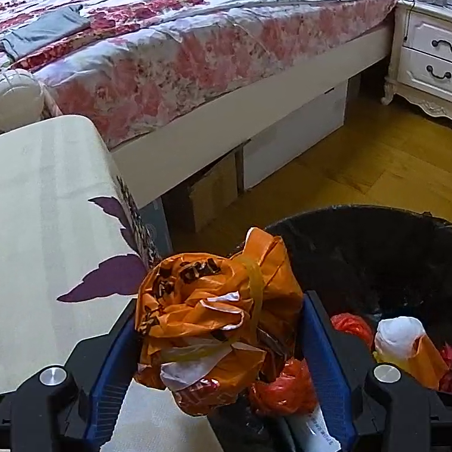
Hey, how wide's the crumpled orange plastic bag, in cm?
Answer:
4.9 centimetres
Which is further into the scene, the black-lined trash bin or the bed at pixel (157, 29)?
Answer:
the bed
